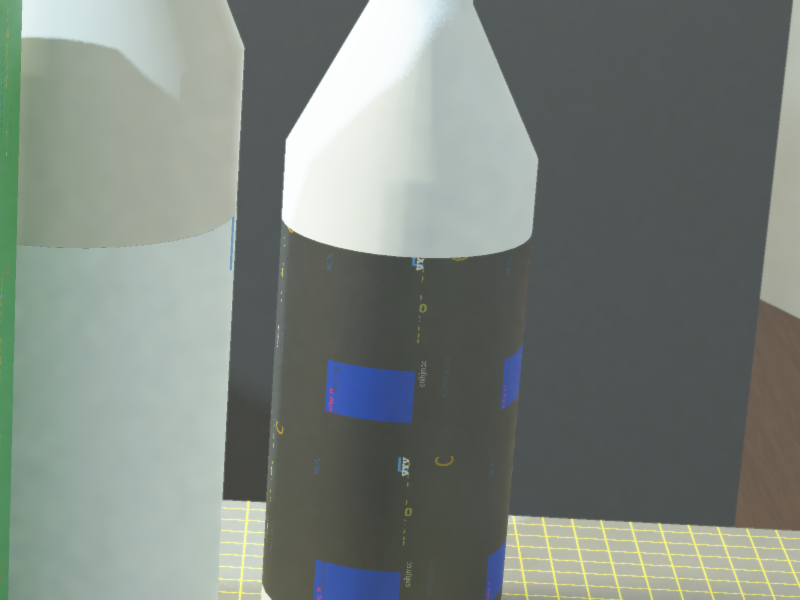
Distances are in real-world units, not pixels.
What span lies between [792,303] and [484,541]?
11.384 feet

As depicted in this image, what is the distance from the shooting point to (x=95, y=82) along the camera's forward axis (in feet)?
1.726

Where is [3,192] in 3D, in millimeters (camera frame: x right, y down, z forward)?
(-76, -21, 497)

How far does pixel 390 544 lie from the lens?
0.680m

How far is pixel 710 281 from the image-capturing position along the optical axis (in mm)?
1128

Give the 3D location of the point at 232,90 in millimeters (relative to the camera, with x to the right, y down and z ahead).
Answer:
(-36, -45, 553)

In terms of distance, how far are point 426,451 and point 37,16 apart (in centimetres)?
19.4

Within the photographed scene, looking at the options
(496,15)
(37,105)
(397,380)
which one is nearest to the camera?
(37,105)

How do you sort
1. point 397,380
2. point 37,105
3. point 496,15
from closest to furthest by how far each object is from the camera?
point 37,105 → point 397,380 → point 496,15

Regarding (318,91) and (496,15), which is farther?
(496,15)

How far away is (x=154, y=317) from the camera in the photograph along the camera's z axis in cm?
54.8

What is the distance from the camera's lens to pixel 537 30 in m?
1.094

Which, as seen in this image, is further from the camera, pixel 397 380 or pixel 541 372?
pixel 541 372

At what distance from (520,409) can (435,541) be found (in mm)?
463

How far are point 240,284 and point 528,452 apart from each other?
0.148m

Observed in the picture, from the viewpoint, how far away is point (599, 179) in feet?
3.653

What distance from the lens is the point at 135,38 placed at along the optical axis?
530 millimetres

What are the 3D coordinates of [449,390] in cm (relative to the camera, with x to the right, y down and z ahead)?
(1.3, 2.3, 67.0)

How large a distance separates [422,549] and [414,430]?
0.034 meters

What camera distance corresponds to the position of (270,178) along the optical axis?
111.0 cm

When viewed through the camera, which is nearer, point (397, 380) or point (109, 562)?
point (109, 562)

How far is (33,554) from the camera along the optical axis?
21.83 inches

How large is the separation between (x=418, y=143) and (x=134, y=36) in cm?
13.7
